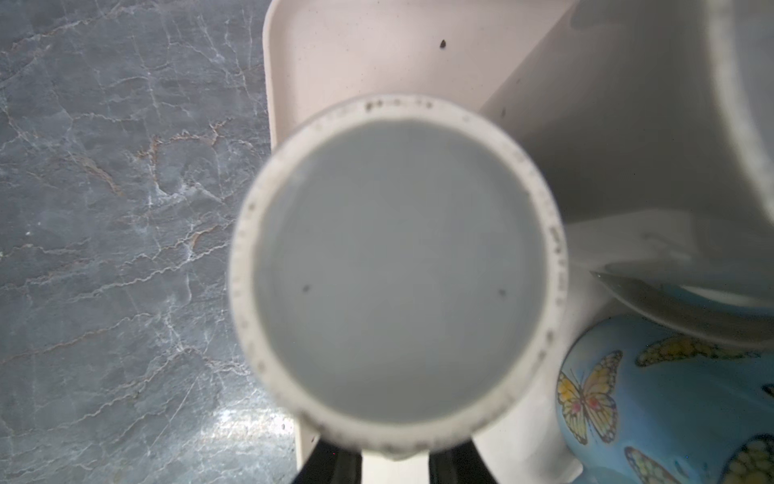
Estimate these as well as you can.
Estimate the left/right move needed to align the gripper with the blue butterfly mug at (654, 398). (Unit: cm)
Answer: 9.8 to the right
